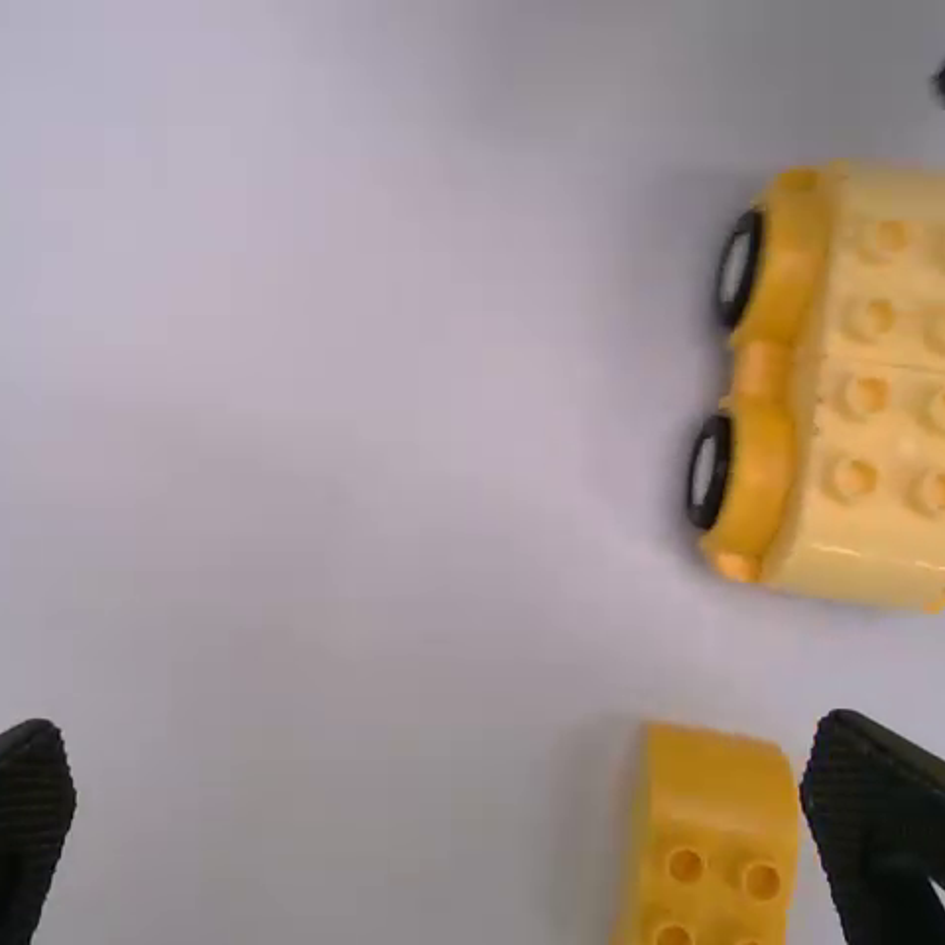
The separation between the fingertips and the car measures 4.5 inches.
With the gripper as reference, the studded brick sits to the right.
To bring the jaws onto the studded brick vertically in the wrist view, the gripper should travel 2.7 inches down.
